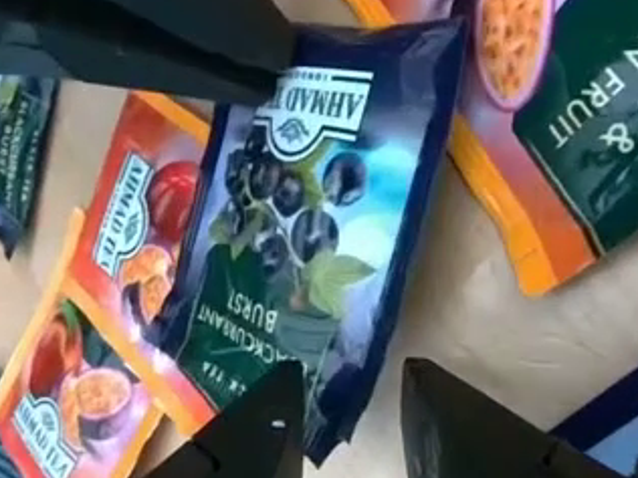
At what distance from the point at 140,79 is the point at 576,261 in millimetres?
85

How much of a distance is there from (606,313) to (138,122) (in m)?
0.121

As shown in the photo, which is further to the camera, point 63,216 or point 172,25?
point 63,216

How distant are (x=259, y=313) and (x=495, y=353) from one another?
0.048m

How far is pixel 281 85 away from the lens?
0.429 ft

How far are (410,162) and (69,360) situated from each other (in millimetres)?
123

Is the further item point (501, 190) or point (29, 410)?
point (29, 410)

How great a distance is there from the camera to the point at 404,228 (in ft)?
0.356

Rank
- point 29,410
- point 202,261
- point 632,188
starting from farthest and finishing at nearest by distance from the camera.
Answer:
1. point 29,410
2. point 202,261
3. point 632,188

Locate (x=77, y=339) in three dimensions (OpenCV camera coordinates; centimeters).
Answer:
(-6.8, 2.9, 18.2)

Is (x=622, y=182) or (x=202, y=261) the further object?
(x=202, y=261)

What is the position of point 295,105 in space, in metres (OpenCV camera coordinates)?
(-0.005, -0.025, 0.127)

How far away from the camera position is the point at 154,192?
0.163 m

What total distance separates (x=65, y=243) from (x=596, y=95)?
6.13 inches

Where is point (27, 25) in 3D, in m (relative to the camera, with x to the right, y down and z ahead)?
(-0.052, -0.038, 0.116)

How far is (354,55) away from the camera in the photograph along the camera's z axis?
11.8 cm

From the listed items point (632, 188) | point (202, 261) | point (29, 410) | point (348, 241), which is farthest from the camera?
point (29, 410)

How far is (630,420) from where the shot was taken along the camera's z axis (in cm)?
9.0

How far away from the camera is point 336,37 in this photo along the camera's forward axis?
12.2cm

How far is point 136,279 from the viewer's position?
0.165 meters

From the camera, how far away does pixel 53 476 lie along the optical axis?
17.9cm

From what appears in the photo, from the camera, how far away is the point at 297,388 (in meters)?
0.091
